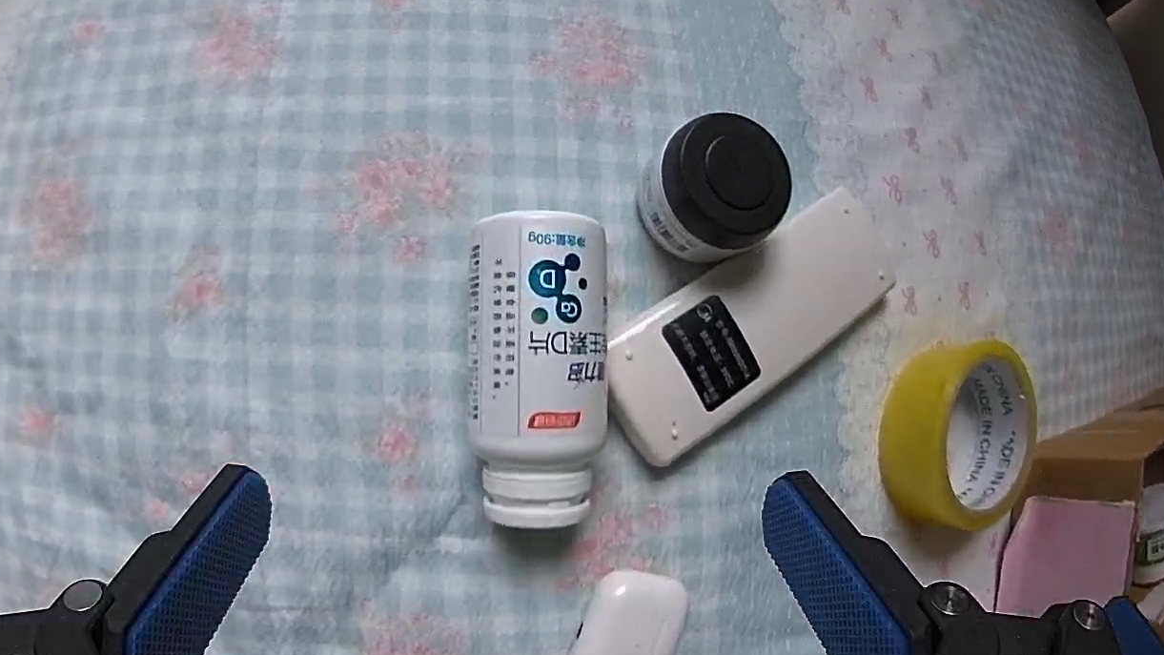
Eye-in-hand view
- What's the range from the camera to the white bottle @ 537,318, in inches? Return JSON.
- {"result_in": 7.4}
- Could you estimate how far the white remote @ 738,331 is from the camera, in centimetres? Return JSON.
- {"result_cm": 22.6}
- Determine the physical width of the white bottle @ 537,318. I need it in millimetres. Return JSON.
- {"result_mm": 44}
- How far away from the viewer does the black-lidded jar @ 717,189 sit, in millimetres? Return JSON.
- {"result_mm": 203}
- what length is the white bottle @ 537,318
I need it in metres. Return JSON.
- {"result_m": 0.106}
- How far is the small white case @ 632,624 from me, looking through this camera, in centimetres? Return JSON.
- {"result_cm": 20.3}
